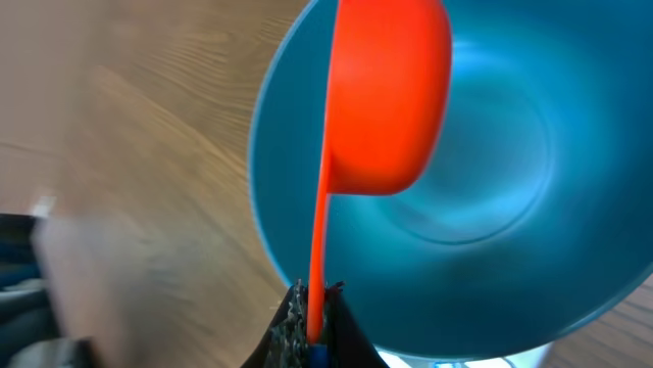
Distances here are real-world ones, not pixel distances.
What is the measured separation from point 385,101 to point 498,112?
103 millimetres

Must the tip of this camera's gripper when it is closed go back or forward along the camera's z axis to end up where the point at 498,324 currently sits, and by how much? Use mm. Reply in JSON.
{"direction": "forward", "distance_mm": 21}

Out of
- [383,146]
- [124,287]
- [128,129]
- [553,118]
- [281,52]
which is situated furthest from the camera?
[128,129]

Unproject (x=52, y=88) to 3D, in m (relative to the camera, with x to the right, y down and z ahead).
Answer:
(-0.569, -0.197, 0.689)

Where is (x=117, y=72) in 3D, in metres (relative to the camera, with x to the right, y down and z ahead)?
(-0.377, -0.202, 0.602)

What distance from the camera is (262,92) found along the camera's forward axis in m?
0.175

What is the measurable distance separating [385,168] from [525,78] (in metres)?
0.108

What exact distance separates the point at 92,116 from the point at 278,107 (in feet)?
2.101

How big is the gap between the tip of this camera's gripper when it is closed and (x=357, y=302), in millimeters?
58

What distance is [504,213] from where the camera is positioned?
0.511 feet

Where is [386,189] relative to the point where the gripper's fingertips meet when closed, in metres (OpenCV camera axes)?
(0.019, -0.033, 0.003)

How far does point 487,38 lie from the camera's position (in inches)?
6.23

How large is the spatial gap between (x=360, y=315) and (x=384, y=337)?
1.6 cm

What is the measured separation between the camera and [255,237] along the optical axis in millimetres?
311

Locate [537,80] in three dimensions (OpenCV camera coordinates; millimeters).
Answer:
(97, -46, 149)

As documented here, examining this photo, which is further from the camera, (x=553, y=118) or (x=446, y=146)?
(x=446, y=146)

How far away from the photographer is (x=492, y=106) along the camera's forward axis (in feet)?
0.539

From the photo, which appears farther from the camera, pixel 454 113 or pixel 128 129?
pixel 128 129

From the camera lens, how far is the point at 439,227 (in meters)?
0.174

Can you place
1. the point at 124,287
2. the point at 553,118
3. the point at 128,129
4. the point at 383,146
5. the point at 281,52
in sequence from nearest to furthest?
the point at 383,146, the point at 553,118, the point at 281,52, the point at 124,287, the point at 128,129

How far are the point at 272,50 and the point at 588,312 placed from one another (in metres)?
0.326

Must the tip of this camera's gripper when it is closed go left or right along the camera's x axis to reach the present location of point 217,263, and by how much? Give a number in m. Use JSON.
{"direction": "left", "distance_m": 0.108}

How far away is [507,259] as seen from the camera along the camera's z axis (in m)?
0.145

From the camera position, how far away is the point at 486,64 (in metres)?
0.163

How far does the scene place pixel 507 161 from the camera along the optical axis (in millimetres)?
158

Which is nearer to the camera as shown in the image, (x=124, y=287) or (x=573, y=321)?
(x=573, y=321)

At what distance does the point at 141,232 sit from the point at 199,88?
0.210 metres
